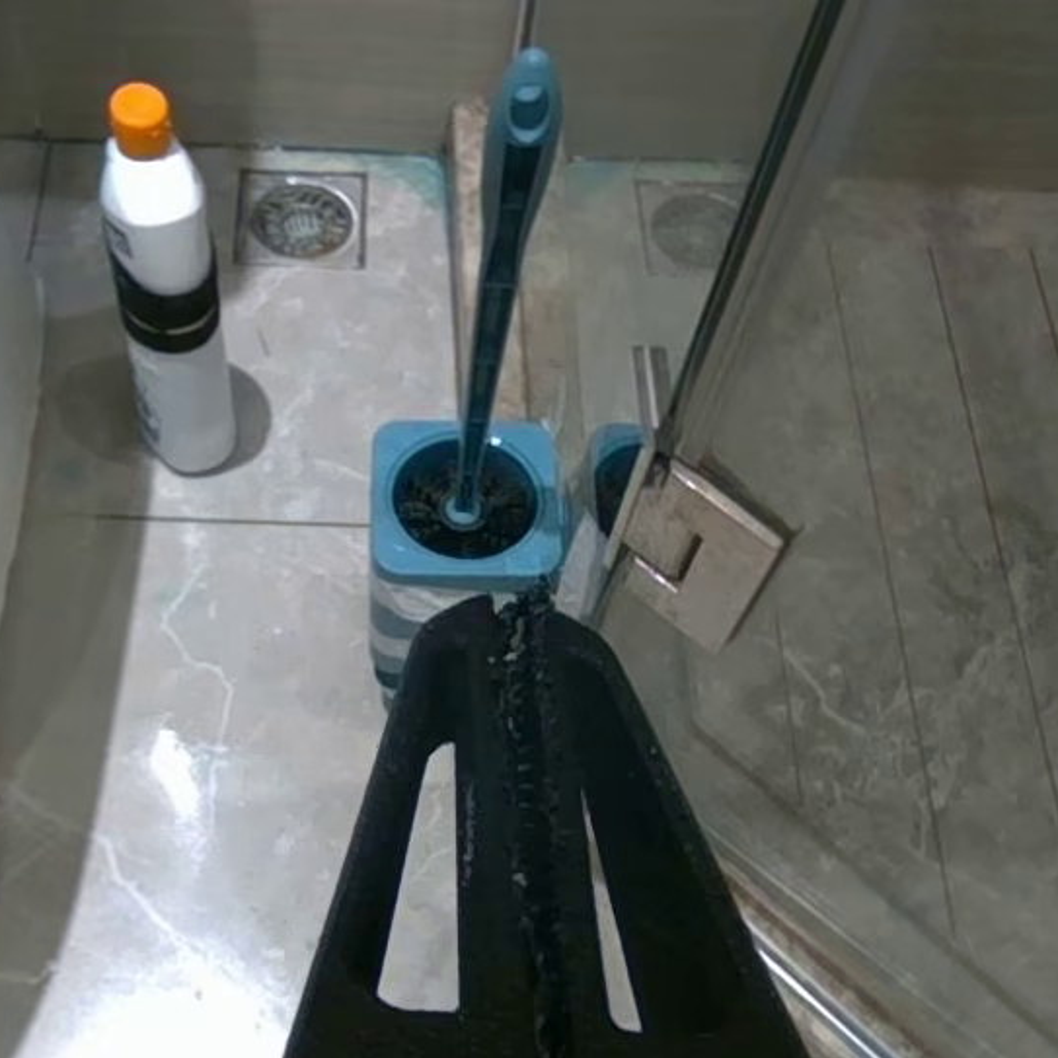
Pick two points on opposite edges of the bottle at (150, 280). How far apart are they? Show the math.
Actual size ≈ 5.6 cm
Edges: (115, 287), (215, 270)
Apparent size = √((215 - 115)² + (287 - 270)²) = 101 px
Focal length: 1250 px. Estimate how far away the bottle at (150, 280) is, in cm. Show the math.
Distance from the camera = focal length · actual size / apparent size = 1250 · 5.6 / 101 = 69.3 cm
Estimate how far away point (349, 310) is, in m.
0.911
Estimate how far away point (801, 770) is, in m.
0.555
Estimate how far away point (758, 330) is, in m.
0.398
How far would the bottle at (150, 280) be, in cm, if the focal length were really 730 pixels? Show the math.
Distance from the camera = focal length · actual size / apparent size = 730 · 5.6 / 101 = 40.5 cm
